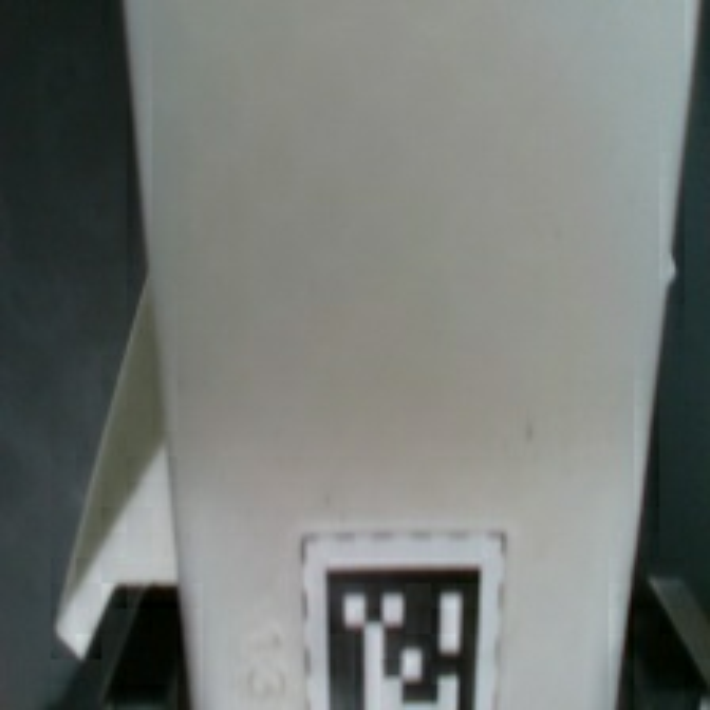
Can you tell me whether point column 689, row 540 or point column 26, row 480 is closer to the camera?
point column 26, row 480
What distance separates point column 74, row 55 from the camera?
0.197 m
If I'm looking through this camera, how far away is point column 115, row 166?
0.209 m
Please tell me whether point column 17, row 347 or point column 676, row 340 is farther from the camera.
point column 676, row 340
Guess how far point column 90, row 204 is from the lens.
0.211 m
